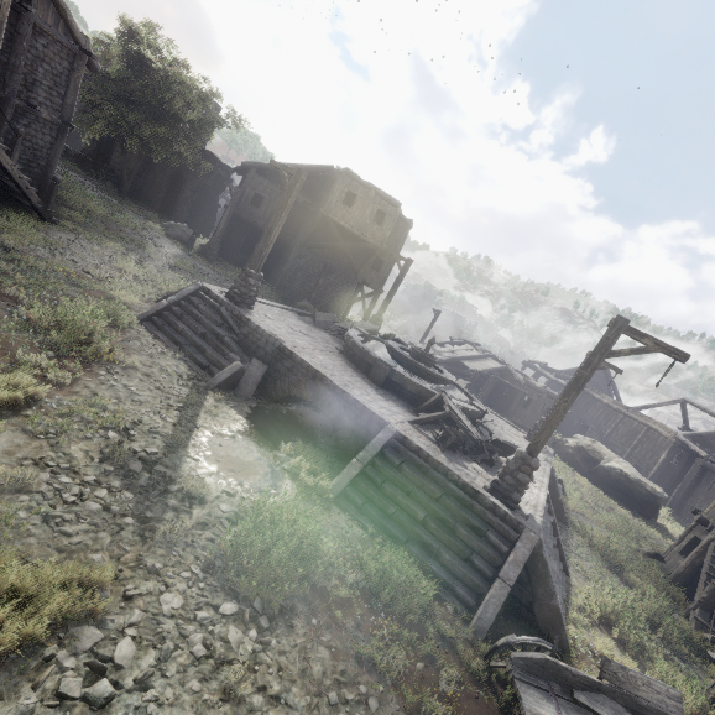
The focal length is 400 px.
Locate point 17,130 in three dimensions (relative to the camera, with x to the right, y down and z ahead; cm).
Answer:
(-1150, -770, 1361)

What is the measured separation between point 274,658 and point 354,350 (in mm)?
9966

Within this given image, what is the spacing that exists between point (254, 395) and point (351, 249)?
20051 mm

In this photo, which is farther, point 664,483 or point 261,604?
point 664,483

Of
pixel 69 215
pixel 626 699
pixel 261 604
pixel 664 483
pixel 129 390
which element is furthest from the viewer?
pixel 664 483

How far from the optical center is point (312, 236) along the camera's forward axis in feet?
91.8

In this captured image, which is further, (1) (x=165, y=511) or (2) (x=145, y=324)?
(2) (x=145, y=324)

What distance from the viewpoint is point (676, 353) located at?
785 cm

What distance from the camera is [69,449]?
6163 mm

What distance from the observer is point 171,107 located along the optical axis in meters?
25.7

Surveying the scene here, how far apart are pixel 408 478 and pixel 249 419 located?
4116 millimetres

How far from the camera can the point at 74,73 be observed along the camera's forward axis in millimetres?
16418

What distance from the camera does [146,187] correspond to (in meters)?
35.0

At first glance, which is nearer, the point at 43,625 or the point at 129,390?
the point at 43,625

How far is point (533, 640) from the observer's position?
6.09 m

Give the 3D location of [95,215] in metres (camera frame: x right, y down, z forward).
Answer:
(-12.63, -6.86, 19.35)

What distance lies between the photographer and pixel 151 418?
7.91 metres

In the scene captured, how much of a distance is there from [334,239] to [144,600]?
26398mm

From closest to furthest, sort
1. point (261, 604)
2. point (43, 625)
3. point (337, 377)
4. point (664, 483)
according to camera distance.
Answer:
point (43, 625) → point (261, 604) → point (337, 377) → point (664, 483)

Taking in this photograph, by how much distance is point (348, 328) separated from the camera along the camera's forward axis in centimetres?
1705

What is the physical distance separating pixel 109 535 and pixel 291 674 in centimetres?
287

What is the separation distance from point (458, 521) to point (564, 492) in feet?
40.7

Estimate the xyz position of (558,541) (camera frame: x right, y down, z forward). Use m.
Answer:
(5.66, 5.16, 11.04)
